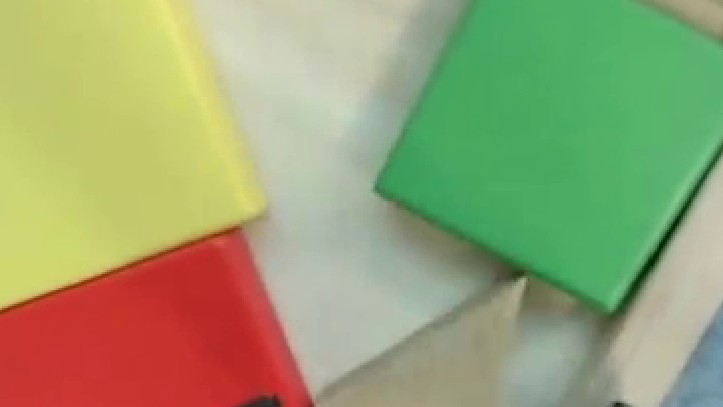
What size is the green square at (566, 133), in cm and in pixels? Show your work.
True size ≈ 3.5 cm
Edge pixels: (501, 256), (637, 0)
Size in pixels = sqrt((637 - 501)^2 + (256 - 0)^2) = 290 px
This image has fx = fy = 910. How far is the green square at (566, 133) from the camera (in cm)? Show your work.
Distance = focal length * true size / size in pixels = 910 * 3.5 / 290 = 11.0 cm
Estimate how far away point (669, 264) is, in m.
0.115
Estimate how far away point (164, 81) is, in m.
0.118
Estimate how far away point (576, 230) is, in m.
0.114
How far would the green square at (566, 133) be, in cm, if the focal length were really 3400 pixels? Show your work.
Distance = focal length * true size / size in pixels = 3400 * 3.5 / 290 = 41.0 cm
